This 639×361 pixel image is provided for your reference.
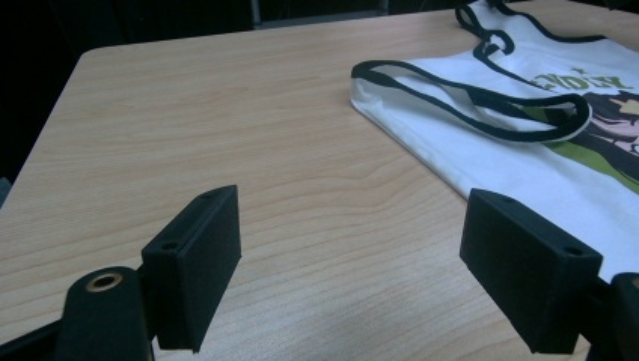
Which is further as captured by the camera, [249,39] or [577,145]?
[249,39]

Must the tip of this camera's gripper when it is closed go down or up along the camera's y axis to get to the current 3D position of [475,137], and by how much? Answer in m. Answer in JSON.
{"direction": "up", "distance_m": 0.037}

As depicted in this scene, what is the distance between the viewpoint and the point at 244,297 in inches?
5.49

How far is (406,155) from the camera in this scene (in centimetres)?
21.9

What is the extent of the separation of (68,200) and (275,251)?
0.130 meters

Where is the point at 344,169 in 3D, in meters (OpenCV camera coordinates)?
(0.017, -0.007, 0.208)

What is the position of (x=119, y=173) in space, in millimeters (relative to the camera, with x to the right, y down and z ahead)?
(-127, -4, 207)

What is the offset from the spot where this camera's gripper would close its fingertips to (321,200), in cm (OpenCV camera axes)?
(-0.9, 0.5, 7.3)

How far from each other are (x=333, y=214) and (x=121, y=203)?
122 mm

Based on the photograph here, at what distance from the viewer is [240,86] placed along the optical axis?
31.0 centimetres

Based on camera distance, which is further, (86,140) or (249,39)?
(249,39)

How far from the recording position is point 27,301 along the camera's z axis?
0.139m

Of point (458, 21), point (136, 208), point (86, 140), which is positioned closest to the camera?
point (136, 208)

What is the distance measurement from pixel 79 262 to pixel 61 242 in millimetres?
20

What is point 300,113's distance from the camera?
0.874 ft

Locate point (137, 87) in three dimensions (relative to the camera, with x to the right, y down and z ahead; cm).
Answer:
(-17.3, -8.9, 31.1)

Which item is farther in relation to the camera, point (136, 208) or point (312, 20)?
point (312, 20)

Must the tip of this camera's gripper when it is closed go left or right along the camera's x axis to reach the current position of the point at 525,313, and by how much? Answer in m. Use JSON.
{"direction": "right", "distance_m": 0.036}

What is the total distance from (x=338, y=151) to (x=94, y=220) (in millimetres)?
150

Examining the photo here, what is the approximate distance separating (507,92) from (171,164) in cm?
26.0

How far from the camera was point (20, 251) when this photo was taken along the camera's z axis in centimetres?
16.0

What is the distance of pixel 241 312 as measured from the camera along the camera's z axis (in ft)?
0.439

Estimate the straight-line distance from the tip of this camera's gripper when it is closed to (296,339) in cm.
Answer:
5.9

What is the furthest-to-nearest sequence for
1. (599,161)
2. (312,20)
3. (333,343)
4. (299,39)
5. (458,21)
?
(312,20)
(458,21)
(299,39)
(599,161)
(333,343)

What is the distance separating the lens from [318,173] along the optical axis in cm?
20.5

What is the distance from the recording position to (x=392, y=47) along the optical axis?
40.0 centimetres

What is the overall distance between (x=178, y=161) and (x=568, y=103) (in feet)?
0.852
